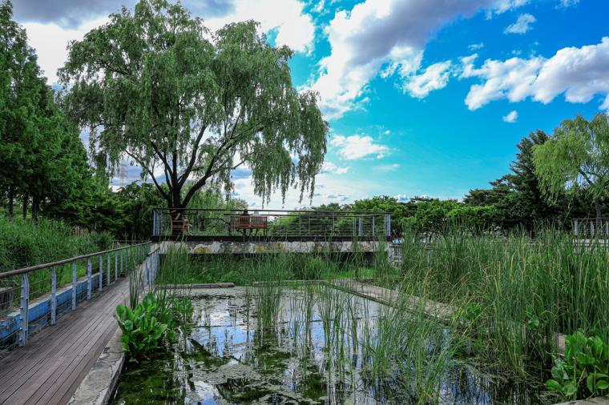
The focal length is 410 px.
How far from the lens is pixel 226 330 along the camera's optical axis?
5152 millimetres

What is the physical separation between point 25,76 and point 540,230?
962 inches

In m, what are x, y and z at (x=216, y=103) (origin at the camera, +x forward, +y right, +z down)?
(15.06, -3.21, -3.62)

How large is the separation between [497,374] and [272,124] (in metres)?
14.6

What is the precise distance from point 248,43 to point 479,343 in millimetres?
16813

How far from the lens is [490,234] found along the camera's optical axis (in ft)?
20.6

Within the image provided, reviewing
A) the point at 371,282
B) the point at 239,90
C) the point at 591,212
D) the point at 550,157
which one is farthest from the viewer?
the point at 591,212

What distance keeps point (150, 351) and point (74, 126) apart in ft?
49.6

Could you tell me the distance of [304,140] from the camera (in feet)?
58.5

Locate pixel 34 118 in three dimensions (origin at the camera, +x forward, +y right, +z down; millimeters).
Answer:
(18812, -12362, -3864)

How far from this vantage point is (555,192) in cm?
2808

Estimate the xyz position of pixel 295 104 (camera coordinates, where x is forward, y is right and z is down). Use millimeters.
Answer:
(16938, -379, -4040)

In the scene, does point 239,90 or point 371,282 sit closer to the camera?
point 371,282

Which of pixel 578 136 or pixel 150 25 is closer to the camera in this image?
pixel 150 25

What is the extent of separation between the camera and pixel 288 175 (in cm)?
1747

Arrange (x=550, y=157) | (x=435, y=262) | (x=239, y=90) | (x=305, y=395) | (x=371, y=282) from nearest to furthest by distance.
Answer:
(x=305, y=395)
(x=435, y=262)
(x=371, y=282)
(x=239, y=90)
(x=550, y=157)

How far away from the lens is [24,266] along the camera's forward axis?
6.89m

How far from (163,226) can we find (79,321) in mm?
9826

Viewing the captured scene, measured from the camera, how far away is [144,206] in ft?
78.2

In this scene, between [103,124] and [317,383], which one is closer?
[317,383]

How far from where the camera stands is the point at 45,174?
63.7 ft

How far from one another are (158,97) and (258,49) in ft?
16.4

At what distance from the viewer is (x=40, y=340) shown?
4387mm
